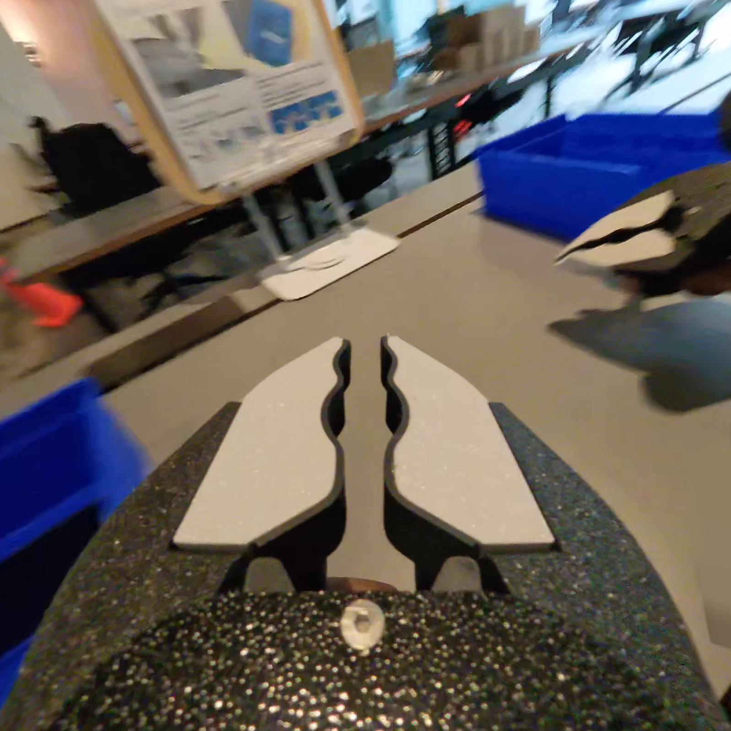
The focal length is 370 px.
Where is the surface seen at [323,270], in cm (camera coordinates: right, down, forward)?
(-6.9, -16.0, 63.0)

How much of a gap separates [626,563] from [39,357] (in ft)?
10.924

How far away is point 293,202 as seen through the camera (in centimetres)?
213.8

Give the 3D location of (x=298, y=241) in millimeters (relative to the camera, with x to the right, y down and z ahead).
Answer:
(-406, -761, 2302)

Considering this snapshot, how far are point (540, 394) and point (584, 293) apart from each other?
175 mm

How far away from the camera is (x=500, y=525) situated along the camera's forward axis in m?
0.066

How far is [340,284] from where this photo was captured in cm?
59.1

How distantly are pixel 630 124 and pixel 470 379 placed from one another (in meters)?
0.533

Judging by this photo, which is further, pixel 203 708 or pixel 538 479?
pixel 538 479

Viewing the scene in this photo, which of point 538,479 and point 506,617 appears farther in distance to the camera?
point 538,479

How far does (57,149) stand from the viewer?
217.7 centimetres

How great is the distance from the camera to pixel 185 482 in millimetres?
74

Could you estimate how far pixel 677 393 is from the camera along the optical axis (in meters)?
0.308

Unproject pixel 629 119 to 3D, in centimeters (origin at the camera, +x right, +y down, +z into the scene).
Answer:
(41.0, -38.0, 57.7)

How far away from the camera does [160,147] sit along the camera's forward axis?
20.19 inches

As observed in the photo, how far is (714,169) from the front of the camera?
283 millimetres

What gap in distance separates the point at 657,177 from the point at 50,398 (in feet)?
2.735

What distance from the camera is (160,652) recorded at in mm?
46

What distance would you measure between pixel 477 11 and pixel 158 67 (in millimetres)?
2625
